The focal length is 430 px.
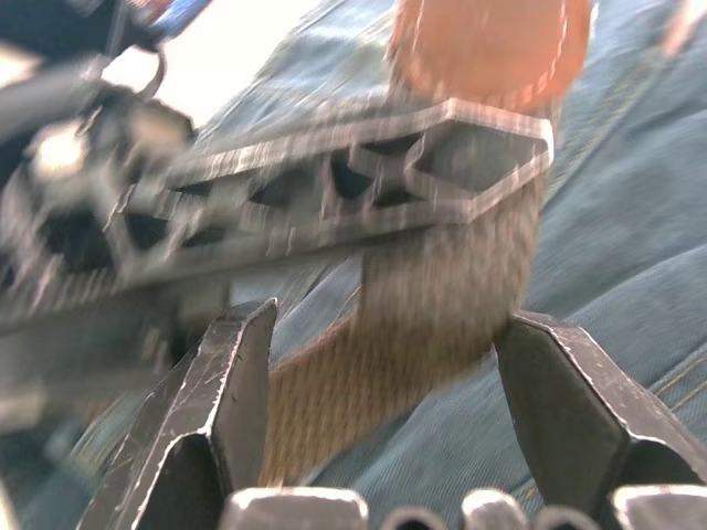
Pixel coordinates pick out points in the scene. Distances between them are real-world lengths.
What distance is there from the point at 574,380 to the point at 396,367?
0.037 meters

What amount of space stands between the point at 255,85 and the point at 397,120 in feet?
0.986

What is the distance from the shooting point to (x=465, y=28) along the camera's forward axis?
0.079 m

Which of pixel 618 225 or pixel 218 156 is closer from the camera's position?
pixel 218 156

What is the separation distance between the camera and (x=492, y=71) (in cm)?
8.0

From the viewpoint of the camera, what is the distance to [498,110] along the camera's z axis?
78 millimetres

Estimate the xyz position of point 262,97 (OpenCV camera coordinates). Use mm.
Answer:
(-69, -124, 320)

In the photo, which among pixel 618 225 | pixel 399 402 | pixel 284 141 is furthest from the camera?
pixel 618 225

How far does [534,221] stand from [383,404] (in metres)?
0.052

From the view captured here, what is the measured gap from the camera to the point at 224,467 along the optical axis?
0.199 feet

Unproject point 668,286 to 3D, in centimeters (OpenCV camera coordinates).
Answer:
(11.6, 0.8, 15.8)

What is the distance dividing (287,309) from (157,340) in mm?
132

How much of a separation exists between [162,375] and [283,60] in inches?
12.48

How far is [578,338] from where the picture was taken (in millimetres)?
78

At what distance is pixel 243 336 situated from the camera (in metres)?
0.083

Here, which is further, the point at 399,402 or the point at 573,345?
the point at 399,402

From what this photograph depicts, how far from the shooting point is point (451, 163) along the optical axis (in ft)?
0.241

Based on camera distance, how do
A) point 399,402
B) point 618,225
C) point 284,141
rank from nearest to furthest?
point 284,141
point 399,402
point 618,225

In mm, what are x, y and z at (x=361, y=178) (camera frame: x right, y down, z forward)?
(1, -14, 68)

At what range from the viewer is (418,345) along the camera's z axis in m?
0.090

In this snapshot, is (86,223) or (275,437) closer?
(86,223)

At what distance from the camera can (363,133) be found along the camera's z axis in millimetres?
68

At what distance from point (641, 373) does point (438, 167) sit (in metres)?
0.125
